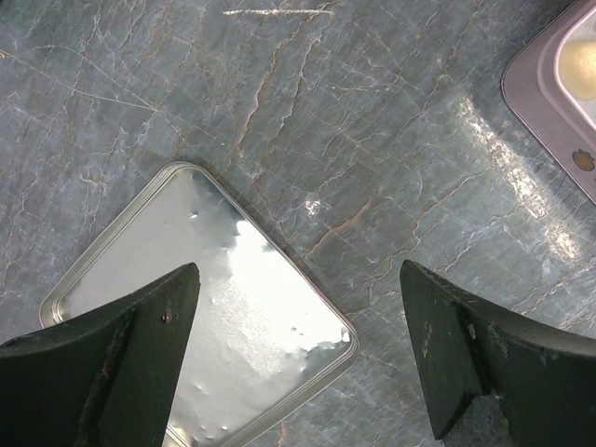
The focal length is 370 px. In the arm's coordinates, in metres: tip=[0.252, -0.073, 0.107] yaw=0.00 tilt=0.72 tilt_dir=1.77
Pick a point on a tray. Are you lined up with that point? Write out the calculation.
Tray: at (270, 342)
Spot straight below the gripper: (325, 227)
Offset right in the image ≈ -0.039 m
Offset up in the image ≈ -0.086 m
Image right, in the arm's axes = (cos(yaw), sin(yaw)) = (cos(0.00), sin(0.00)) = (1.000, 0.000)
Image up, in the arm's axes = (-sin(yaw), cos(yaw)) = (0.000, 1.000)
Move = offset right × image right + offset up × image up = -0.039 × (1.000, 0.000) + (-0.086) × (0.000, 1.000) = (-0.039, -0.086) m
Target = tip + move = (0.252, -0.073) + (-0.039, -0.086) = (0.213, -0.159) m
Distance to move = √((-0.039)² + (-0.086)²) = 0.094 m
Lined up (within 0.02 m)? 0.094 ≥ 0.02, so no
